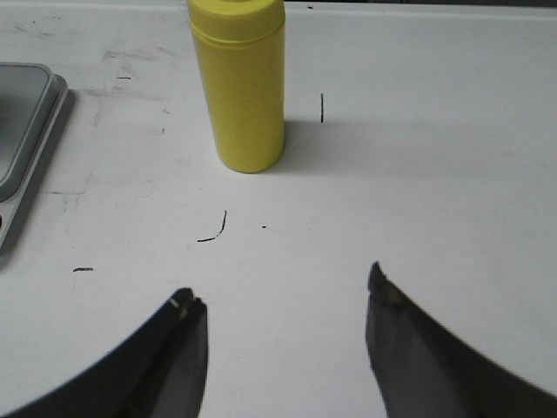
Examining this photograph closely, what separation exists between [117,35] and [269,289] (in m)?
0.34

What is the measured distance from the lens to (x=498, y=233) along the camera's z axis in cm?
35.0

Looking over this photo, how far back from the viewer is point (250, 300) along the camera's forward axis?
1.066ft

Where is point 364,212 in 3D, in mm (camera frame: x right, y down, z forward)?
(75, 12, 362)

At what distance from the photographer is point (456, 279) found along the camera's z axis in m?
0.33

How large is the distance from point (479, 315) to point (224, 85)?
245 millimetres

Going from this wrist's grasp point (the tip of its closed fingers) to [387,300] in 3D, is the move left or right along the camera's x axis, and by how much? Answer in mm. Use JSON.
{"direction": "right", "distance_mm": 23}

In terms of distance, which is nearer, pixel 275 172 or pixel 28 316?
pixel 28 316

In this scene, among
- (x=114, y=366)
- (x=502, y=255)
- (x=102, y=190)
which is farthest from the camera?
(x=102, y=190)

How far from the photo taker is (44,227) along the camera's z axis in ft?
1.17

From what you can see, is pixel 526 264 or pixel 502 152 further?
pixel 502 152

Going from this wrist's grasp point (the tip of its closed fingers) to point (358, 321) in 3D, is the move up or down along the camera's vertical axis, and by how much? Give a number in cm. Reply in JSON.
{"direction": "down", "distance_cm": 5.8}

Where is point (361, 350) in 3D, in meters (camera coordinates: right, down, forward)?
(0.061, 0.107, 0.305)

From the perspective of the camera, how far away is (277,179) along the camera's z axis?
1.248 feet

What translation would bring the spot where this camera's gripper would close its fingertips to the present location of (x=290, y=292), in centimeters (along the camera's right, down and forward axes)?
(0.8, 3.9, 21.1)

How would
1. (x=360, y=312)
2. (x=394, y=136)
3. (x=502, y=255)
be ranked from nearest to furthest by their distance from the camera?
(x=360, y=312)
(x=502, y=255)
(x=394, y=136)

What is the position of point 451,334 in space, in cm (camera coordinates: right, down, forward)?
(3.4, 2.7, 8.5)

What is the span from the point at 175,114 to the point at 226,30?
18.2 centimetres

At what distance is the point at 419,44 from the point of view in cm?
46.8

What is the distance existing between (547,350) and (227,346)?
22.5 cm

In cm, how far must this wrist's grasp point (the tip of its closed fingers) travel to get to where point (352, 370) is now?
20.8

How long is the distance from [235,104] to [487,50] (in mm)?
316

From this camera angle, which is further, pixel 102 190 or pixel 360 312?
pixel 102 190

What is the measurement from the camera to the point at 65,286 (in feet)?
1.09

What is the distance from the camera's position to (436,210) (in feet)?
1.19

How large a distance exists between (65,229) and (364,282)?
9.69 inches

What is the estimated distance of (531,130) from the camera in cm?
40.6
